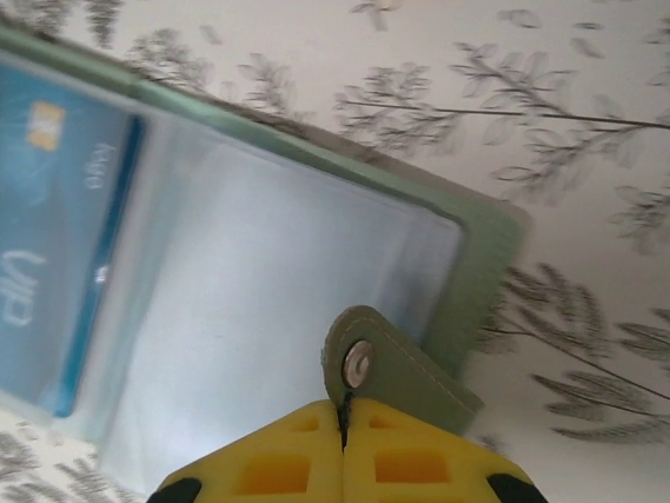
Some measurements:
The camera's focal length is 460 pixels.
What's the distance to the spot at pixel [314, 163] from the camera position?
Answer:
11.2cm.
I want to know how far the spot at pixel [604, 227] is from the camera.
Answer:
9.9cm.
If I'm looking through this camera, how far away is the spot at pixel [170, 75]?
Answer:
11.8cm.
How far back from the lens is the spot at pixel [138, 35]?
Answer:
11.8cm.
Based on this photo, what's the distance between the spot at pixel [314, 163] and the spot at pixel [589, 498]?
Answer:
10.3cm.
